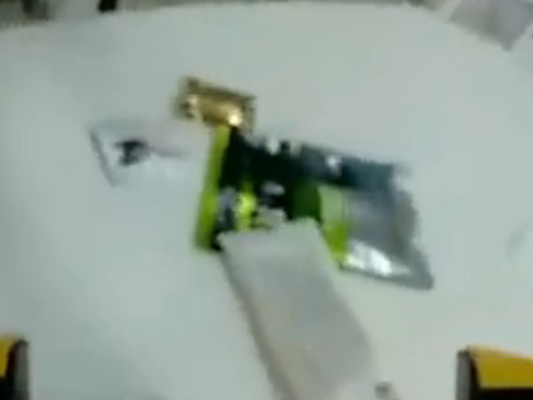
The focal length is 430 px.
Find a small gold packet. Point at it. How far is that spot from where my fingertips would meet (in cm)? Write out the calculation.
Where the fingertips would meet: at (274, 326), depth ~ 12.8 cm
Small gold packet: at (210, 103), depth ~ 34.8 cm
Ahead = object depth - fingertip depth = 34.8 - 12.8 = 22.0 cm
Right of the fingertips ~ -3.5 cm
Down from the fingertips ~ -9.5 cm
Distance = sqrt(ahead**2 + right**2 + down**2) = sqrt(22.0**2 + (-3.5)**2 + (-9.5)**2) = 24.2 cm
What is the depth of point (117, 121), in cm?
30.3
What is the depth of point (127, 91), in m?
0.336
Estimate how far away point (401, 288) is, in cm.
24.7
